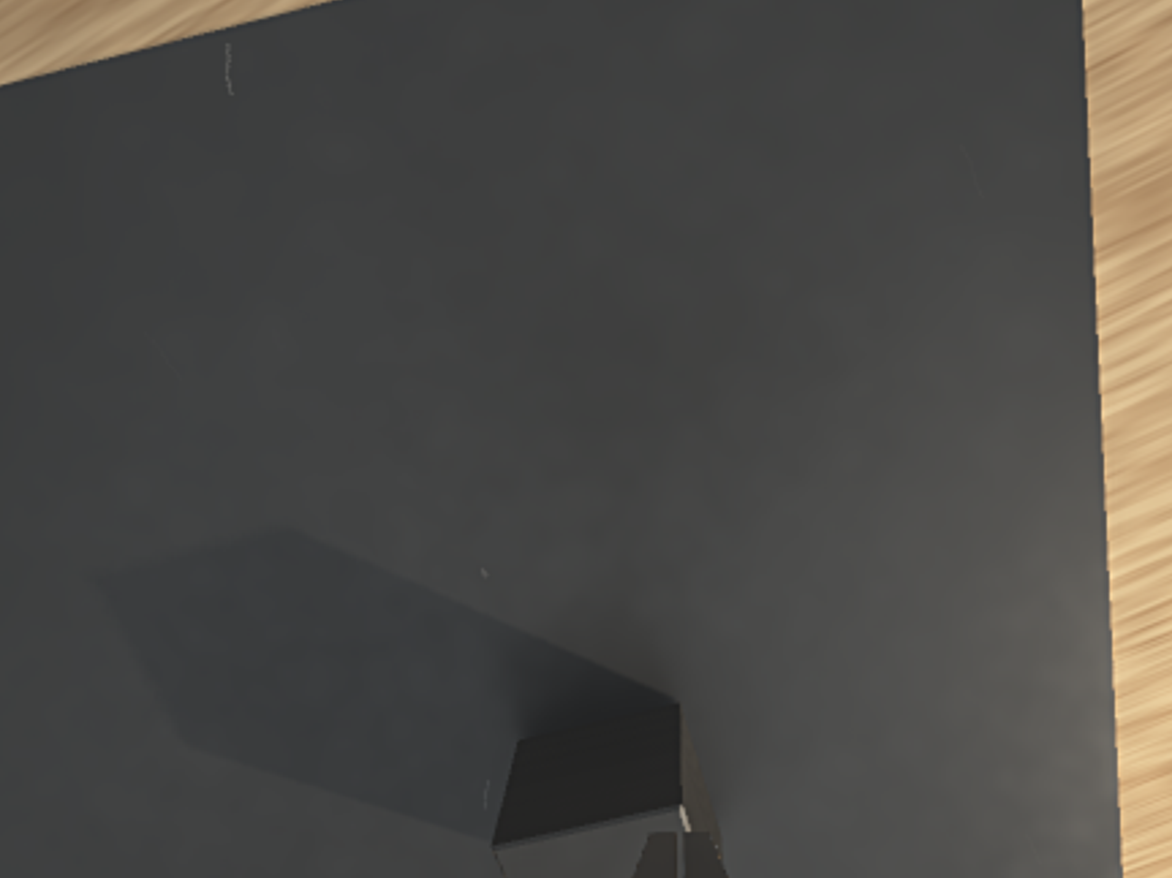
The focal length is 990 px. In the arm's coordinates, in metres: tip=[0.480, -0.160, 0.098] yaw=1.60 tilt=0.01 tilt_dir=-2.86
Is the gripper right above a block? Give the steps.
Block: pixel (594, 827)
Spot straight below the gripper: (677, 669)
Gap right in the picture ≈ -0.016 m
Gap up in the picture ≈ -0.014 m
Picture right, in the arm's axes = (cos(yaw), sin(yaw)) = (cos(1.60), sin(1.60)) = (-0.029, 1.000)
Picture up, in the arm's axes = (-sin(yaw), cos(yaw)) = (-1.000, -0.029)
Move = gap right · picture right + gap up · picture up = -0.016 · (-0.029, 1.000) + (-0.014) · (-1.000, -0.029) = (0.014, -0.016) m
Goal = tip + move = (0.480, -0.160) + (0.014, -0.016) = (0.494, -0.176) m
Distance to move = √(0.014² + (-0.016)²) = 0.021 m
Lined up (within 0.02 m)? 0.021 ≥ 0.02, so no
